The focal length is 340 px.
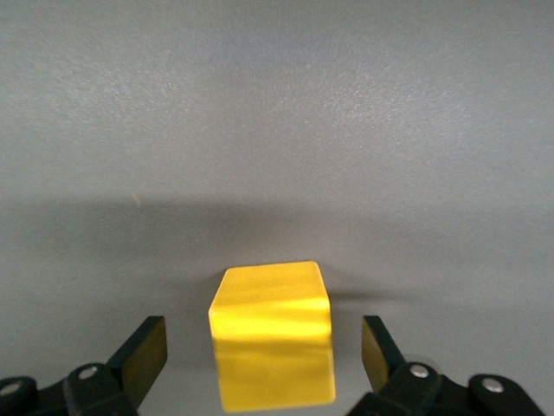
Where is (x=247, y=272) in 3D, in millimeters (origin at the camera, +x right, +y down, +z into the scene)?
(-16, 32, 172)

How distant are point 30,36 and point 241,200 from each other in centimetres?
13.0

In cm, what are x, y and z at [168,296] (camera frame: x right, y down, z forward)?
(-6.2, 4.9, 18.5)

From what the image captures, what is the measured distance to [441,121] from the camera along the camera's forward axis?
0.174 m

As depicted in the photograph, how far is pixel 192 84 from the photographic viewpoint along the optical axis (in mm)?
168

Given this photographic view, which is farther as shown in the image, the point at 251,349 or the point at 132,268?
the point at 132,268

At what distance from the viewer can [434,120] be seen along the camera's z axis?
0.571ft

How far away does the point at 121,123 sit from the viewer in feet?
0.559

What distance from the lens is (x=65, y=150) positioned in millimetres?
172

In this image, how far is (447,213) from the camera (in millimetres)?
182

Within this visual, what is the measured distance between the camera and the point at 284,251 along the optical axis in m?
0.183

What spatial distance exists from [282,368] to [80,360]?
0.130 metres

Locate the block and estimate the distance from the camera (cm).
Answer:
[272, 345], 13.2 cm

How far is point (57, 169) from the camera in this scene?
0.173 m

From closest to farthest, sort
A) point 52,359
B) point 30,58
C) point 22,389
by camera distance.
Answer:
point 22,389, point 30,58, point 52,359

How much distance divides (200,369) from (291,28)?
0.629 ft

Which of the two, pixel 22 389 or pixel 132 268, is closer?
pixel 22 389

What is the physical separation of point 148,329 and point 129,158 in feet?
0.288
